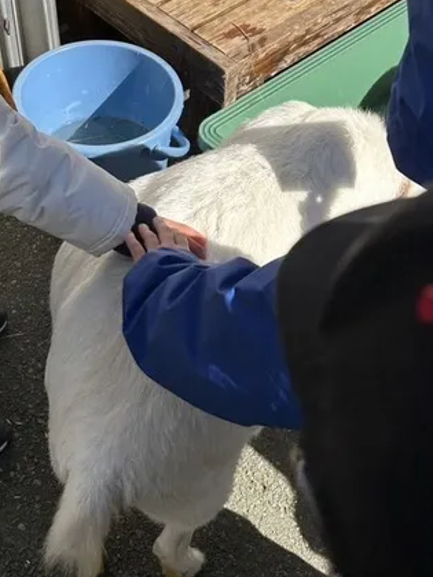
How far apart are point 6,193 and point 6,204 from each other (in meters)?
0.02

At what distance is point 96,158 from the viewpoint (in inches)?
96.2

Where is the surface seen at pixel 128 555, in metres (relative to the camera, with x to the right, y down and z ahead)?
(-0.21, 0.63, 2.27)

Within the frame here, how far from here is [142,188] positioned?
6.36 feet

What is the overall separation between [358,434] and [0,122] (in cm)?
109

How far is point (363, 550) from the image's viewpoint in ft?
2.23

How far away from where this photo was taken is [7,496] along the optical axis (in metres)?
2.35

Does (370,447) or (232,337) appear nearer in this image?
(370,447)

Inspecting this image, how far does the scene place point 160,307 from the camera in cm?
136

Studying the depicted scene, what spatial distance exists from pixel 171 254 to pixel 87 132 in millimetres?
1542

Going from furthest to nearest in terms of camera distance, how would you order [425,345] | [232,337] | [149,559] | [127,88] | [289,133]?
[127,88] → [149,559] → [289,133] → [232,337] → [425,345]

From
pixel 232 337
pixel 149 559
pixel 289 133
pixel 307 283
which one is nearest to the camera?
pixel 307 283

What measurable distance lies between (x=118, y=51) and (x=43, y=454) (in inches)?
47.4

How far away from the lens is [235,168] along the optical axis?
5.99 ft

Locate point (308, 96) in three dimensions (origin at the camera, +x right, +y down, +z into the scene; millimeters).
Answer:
(279, -581, 2711)

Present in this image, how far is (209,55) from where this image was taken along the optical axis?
8.35 ft

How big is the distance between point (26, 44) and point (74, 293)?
1.54m

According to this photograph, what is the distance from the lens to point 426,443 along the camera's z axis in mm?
642

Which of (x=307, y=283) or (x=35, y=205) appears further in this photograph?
(x=35, y=205)

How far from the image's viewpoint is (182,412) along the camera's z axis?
5.16 ft

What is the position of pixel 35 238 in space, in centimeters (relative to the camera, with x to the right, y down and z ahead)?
(-58, -16, 289)

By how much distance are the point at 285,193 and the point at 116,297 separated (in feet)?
1.33
